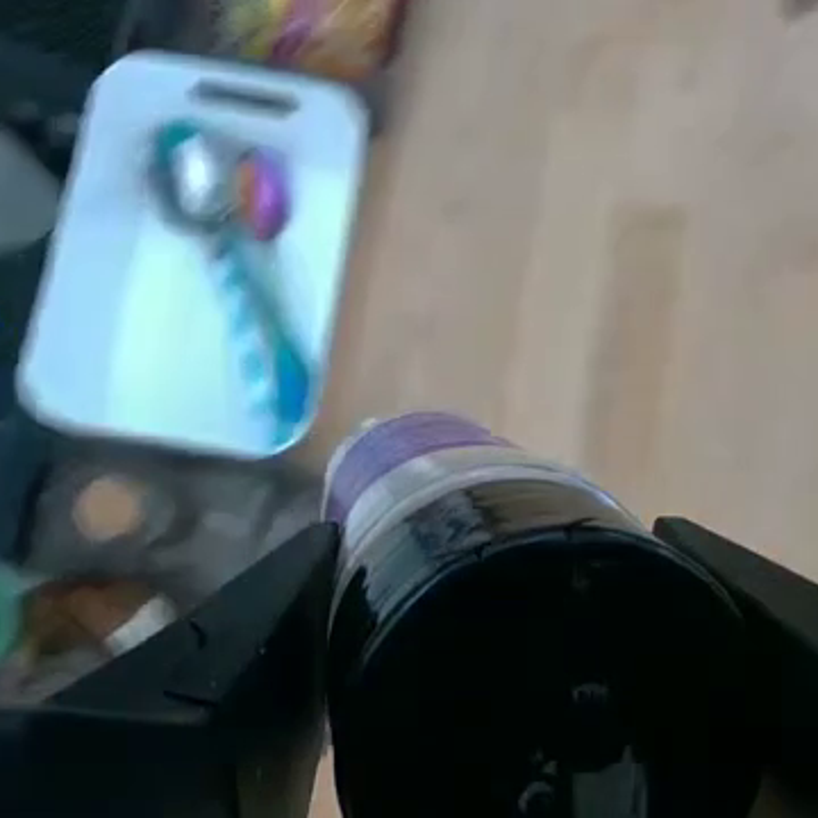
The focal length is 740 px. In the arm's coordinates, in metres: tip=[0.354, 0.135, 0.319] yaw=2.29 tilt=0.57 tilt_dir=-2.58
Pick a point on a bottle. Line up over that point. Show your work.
Bottle: pixel (476, 566)
Spot straight below the gripper: (492, 545)
Error right in the image ≈ -0.010 m
Error up in the image ≈ -0.003 m
Image right, in the arm's axes = (cos(yaw), sin(yaw)) = (cos(2.29), sin(2.29)) = (-0.659, 0.752)
Image up, in the arm's axes = (-sin(yaw), cos(yaw)) = (-0.752, -0.659)
Move = error right · image right + error up · image up = -0.010 · (-0.659, 0.752) + (-0.003) · (-0.752, -0.659) = (0.009, -0.006) m
Goal = tip + move = (0.354, 0.135) + (0.009, -0.006) = (0.363, 0.129) m
Length of the move = √(0.009² + (-0.006)²) = 0.011 m
Lined up already (within 0.02 m)? 0.011 < 0.02, so yes
